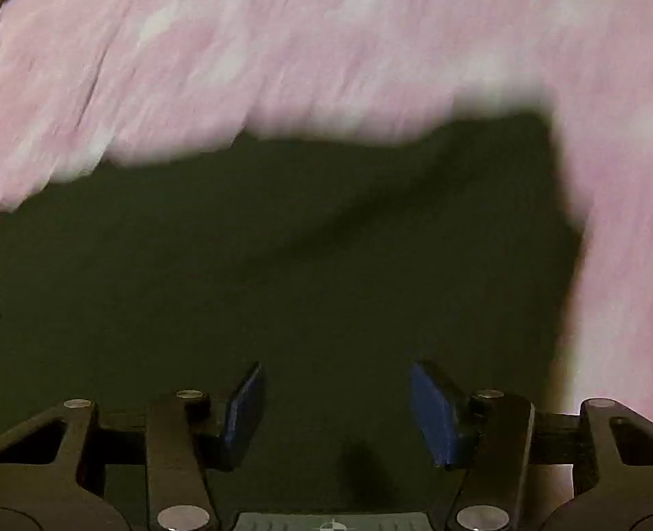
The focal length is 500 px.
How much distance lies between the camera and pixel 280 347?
254 millimetres

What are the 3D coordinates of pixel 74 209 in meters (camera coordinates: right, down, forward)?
(-0.199, -0.043, 0.372)

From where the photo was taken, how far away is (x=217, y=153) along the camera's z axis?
33.4cm

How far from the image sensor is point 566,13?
0.872 feet

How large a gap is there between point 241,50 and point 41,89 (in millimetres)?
286

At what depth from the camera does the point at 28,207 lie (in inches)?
15.98

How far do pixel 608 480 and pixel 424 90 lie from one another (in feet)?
0.864

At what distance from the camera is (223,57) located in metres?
0.377

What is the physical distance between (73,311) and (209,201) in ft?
0.409

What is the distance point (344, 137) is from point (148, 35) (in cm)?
27.1

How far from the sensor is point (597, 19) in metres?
0.255

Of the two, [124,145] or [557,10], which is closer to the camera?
[557,10]

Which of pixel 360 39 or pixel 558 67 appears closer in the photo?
pixel 558 67

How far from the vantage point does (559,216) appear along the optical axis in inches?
8.87

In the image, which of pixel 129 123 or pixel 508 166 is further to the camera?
pixel 129 123

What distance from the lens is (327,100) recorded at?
31.6 centimetres

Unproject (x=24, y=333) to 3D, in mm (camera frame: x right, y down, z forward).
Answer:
(-229, 53, 341)

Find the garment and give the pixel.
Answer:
(278,269)
